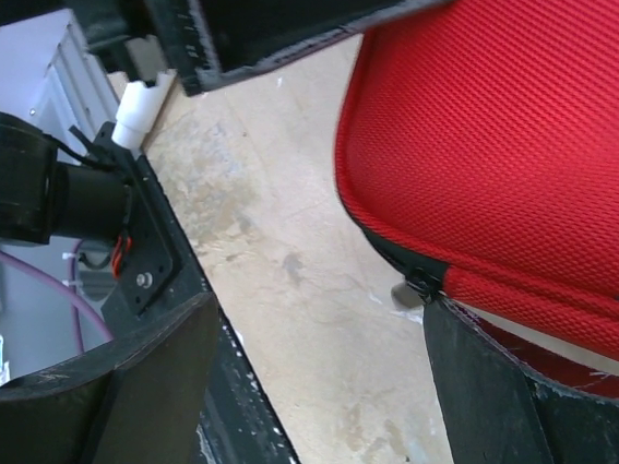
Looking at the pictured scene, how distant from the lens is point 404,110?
12.9 centimetres

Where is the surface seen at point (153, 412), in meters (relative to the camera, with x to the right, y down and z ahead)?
(-0.034, 0.039, 0.092)

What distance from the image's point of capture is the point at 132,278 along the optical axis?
0.377m

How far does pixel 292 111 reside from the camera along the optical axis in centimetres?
30.0

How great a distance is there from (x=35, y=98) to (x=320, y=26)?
602 mm

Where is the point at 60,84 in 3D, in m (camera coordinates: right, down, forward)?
(-0.304, -0.180, 0.537)

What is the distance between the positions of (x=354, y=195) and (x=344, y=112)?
0.094 ft

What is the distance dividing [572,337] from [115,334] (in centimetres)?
38.1

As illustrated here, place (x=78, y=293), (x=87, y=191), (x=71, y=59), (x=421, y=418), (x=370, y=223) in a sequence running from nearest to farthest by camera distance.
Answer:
1. (x=370, y=223)
2. (x=421, y=418)
3. (x=87, y=191)
4. (x=78, y=293)
5. (x=71, y=59)

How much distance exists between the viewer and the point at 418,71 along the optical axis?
4.97 inches

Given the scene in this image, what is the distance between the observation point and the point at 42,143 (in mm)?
319

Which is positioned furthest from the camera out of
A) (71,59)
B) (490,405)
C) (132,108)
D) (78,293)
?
(71,59)

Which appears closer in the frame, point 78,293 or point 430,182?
point 430,182

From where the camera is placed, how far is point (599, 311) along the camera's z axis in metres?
0.100

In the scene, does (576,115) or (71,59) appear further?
(71,59)

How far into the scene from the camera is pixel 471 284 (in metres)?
0.119

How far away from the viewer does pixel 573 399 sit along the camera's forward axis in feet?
0.194

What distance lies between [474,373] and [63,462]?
0.082 m

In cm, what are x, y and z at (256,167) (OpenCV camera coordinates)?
(-3.9, -4.6, 31.5)

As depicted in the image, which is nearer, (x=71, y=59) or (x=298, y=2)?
(x=298, y=2)

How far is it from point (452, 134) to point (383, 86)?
31 millimetres

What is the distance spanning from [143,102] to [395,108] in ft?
1.027

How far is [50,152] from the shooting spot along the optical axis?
32.7 cm
